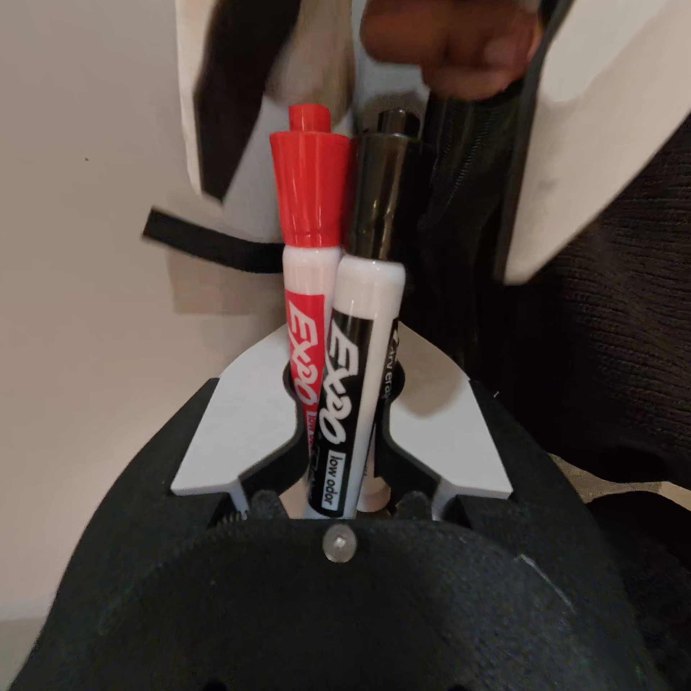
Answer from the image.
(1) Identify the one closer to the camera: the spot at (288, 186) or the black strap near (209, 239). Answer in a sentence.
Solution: For the spot at (288, 186) versus the black strap near (209, 239), closer to the camera is the spot at (288, 186).
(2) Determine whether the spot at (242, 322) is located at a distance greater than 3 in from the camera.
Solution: Yes.
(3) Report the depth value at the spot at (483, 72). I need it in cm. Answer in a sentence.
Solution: The camera sees the spot at (483, 72) at a depth of 9.9 cm.
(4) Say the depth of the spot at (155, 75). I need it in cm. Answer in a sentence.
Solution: From where the picture was taken, the spot at (155, 75) is about 12.3 cm away.
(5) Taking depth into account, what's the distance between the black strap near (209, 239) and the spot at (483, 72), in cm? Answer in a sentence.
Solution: Taking depth into account, the black strap near (209, 239) and the spot at (483, 72) are 12.9 cm apart.
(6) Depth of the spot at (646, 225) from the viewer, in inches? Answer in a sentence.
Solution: The spot at (646, 225) has a depth from the camera of 6.8 in.
